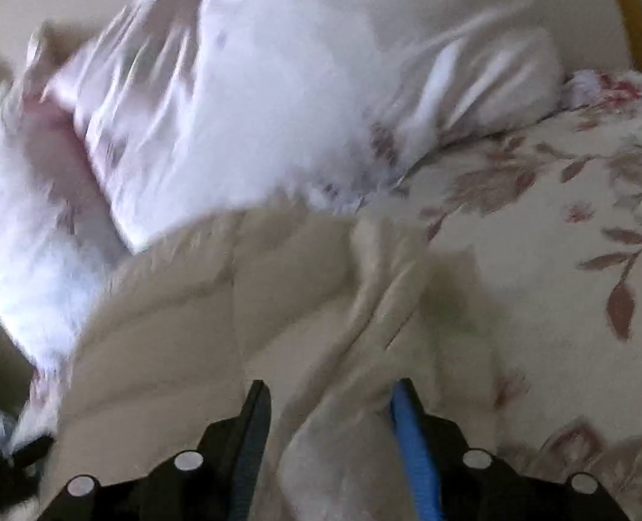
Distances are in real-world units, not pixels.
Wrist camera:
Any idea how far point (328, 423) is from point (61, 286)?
484 mm.

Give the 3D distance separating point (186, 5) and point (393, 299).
358 mm.

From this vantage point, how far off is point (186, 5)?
297 mm.

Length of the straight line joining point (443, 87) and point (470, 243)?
139 mm.

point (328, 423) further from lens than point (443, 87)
No.

